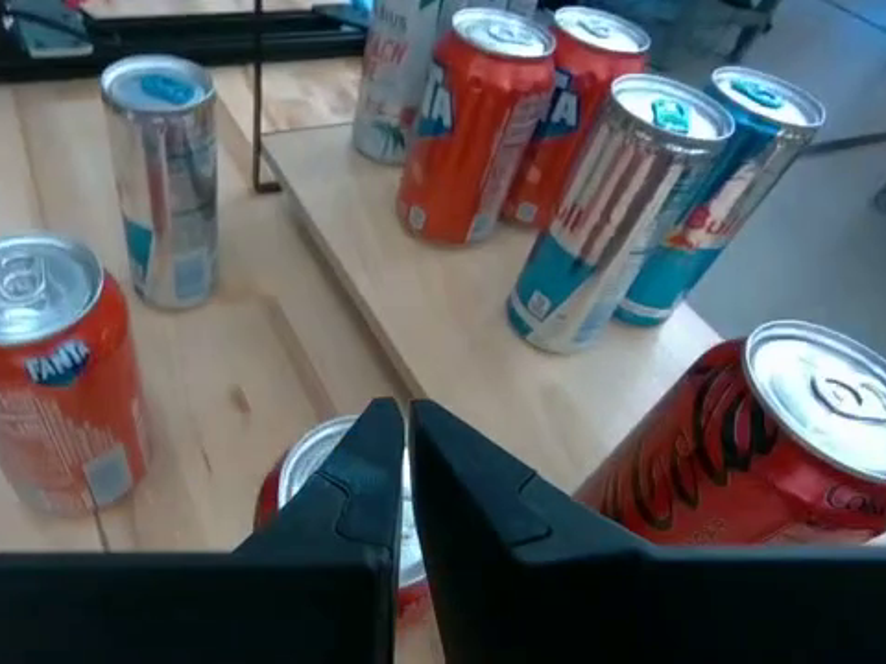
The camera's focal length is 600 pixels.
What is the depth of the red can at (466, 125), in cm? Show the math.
Physical size: about 5.9 cm
Opposite edges: (420, 113), (527, 141)
Size in the image = sqrt((527 - 420)^2 + (141 - 113)^2) = 111 px
Depth = focal length * physical size / size in the image = 600 * 5.9 / 111 = 31.9 cm
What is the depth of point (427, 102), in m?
0.320
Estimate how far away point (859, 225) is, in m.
2.187
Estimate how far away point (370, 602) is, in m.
0.039
